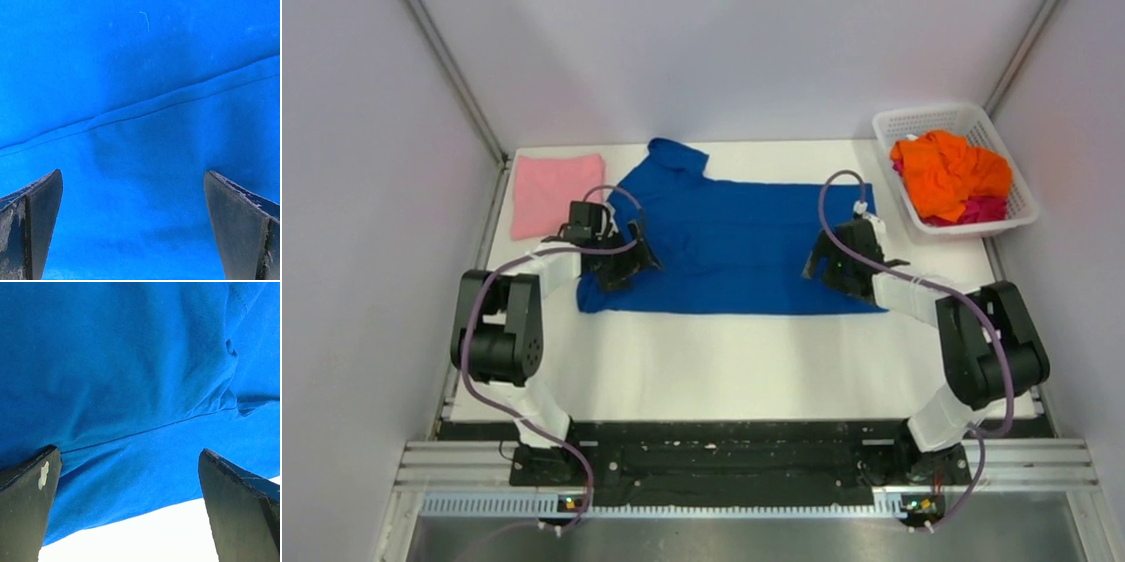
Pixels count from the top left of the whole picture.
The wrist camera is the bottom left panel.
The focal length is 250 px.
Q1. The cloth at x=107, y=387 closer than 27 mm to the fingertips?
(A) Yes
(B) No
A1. (B) No

